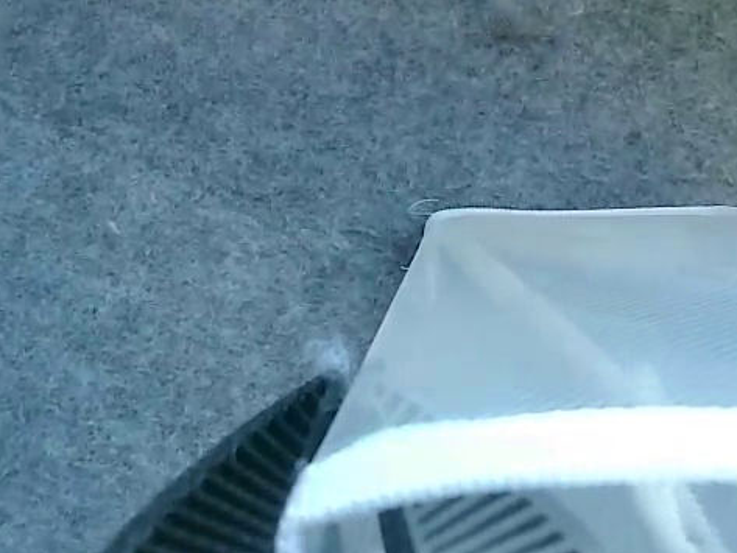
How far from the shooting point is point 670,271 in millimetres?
261

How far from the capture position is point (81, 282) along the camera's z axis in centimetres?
27.4

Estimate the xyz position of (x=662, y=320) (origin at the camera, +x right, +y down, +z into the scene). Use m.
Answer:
(0.109, 0.016, 0.258)

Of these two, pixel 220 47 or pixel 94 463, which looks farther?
pixel 220 47

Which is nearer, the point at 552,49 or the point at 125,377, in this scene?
the point at 125,377

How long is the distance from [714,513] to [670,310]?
74 millimetres

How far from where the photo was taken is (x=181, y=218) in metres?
0.28

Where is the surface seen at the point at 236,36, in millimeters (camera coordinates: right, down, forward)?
(-54, -98, 291)

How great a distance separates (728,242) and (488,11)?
0.439ft

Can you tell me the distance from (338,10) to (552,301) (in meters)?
0.15

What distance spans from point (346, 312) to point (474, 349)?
0.05 m

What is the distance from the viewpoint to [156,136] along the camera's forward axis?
0.931ft

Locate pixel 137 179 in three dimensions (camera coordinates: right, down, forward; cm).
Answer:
(-9.1, -3.8, 28.1)

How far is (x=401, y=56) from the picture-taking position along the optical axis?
291mm

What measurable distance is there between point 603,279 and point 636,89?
0.289 ft

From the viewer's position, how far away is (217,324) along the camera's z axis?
10.73 inches

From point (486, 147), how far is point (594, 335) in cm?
8.7

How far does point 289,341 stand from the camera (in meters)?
0.27

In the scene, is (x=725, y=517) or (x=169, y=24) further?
(x=169, y=24)

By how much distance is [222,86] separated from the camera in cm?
28.8

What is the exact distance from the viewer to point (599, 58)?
29.3 centimetres
